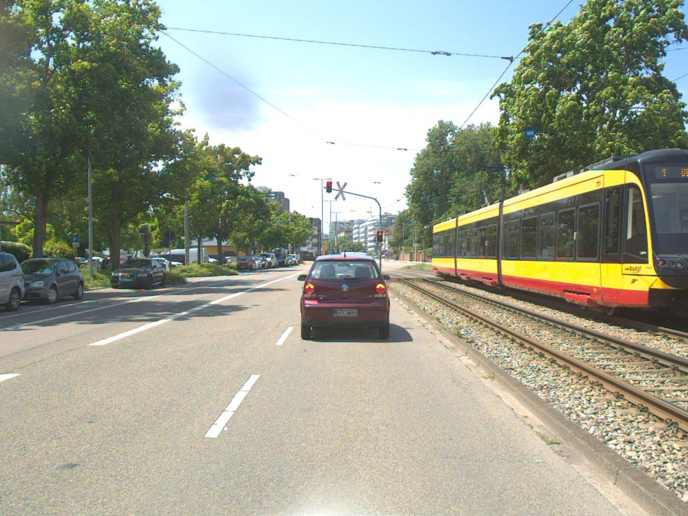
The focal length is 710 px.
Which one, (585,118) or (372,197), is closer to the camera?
(585,118)

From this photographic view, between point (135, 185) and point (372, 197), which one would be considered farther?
point (372, 197)

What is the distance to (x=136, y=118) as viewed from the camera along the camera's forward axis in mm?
31256

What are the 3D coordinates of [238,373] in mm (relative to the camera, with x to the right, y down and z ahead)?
(-1323, 1385, 8948)

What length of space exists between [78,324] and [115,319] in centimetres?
116

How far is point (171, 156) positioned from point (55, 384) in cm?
3362

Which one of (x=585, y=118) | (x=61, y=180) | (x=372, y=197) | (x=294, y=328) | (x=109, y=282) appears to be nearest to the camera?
(x=294, y=328)

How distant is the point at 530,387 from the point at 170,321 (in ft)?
33.6

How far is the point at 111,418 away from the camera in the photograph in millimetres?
6472

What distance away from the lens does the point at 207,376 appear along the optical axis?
8700 millimetres

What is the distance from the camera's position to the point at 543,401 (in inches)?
273

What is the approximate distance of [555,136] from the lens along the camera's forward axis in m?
39.2

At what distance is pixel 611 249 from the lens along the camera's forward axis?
15.1 metres

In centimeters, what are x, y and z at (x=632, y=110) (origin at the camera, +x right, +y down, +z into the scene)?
(1667, -813, 4054)

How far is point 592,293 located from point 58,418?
43.5 ft

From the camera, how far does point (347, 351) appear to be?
1092cm

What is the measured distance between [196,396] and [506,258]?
64.8 feet

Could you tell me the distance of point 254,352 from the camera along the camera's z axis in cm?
1074

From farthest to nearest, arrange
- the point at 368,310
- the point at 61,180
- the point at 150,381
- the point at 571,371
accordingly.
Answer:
the point at 61,180, the point at 368,310, the point at 571,371, the point at 150,381

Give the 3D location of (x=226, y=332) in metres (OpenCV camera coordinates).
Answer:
(-2.25, 1.37, 13.63)

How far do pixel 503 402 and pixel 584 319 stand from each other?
10343 mm

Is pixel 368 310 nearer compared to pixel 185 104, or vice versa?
pixel 368 310

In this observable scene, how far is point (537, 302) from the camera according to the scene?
22653mm
